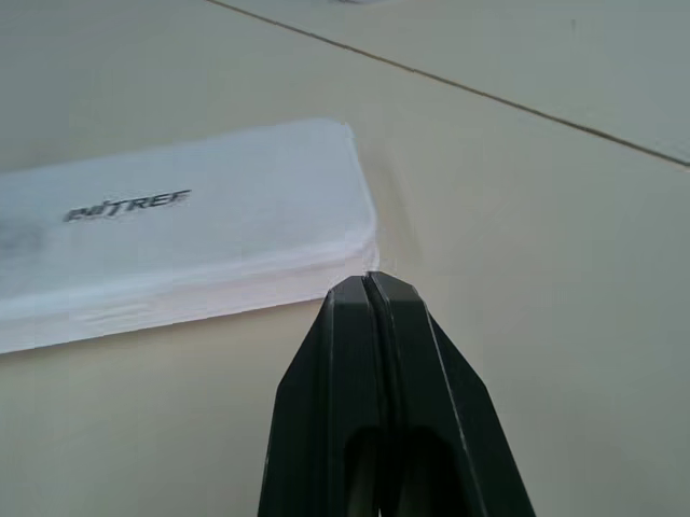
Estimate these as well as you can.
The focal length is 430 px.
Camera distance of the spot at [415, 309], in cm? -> 7.1 centimeters
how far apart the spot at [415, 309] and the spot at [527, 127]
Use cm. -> 17.4 centimeters
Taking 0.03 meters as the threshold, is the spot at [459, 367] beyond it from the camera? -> yes
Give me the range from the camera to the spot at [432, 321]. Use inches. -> 2.9 inches
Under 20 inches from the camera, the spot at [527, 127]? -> yes
